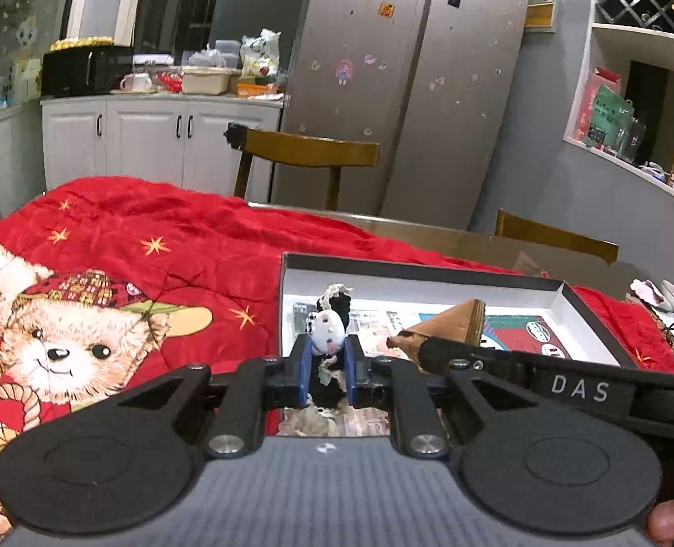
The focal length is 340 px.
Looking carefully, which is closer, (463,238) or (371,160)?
(463,238)

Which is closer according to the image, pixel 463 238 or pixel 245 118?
pixel 463 238

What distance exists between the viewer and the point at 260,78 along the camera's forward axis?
1504 millimetres

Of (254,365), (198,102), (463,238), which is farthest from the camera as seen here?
(198,102)

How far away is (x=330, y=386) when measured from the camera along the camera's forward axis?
0.442 feet

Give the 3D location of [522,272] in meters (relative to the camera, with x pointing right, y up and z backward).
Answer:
(0.281, 0.000, -0.461)

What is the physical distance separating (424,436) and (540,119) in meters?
1.514

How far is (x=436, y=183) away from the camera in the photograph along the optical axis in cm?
139.4

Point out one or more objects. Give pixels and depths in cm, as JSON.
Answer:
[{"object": "small black-and-white packet", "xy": [330, 336], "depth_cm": 14.0}, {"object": "red teddy-bear blanket", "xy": [145, 250], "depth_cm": 29.4}, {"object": "shallow open box", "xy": [424, 276], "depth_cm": 29.6}]

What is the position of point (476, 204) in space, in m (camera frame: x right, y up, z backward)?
(0.659, 0.320, -1.494)

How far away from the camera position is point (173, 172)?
1509 mm

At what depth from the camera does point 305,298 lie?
26.9 centimetres

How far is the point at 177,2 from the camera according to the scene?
1.389 m

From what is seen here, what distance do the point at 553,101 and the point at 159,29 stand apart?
85.18 inches

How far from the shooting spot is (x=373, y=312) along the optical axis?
0.904 feet

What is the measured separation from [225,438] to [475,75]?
1506 mm

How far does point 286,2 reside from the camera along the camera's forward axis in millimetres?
1471

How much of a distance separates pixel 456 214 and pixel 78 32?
2.455m
